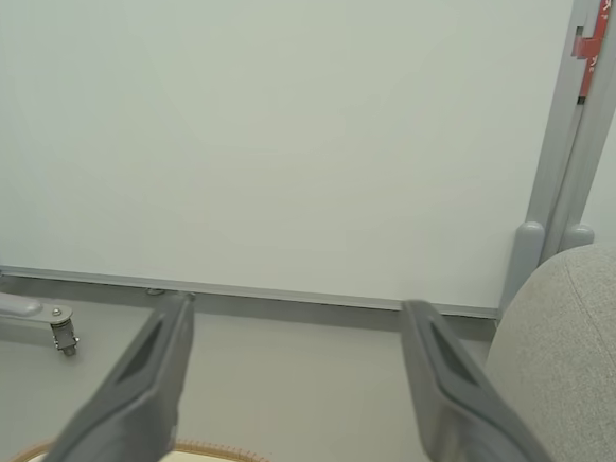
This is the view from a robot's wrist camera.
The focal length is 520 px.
How far does the surface at <611, 282> lie from the point of view of this shot in centimeters? Return JSON.
=> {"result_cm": 44.0}
How far are the surface at <97, 284> and the surface at <563, 390> from each other in centimeters? Return JSON.
=> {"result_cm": 87.3}
How far is the surface at <453, 273> from the surface at <544, 316> in centimeters? Return JSON.
=> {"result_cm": 38.3}
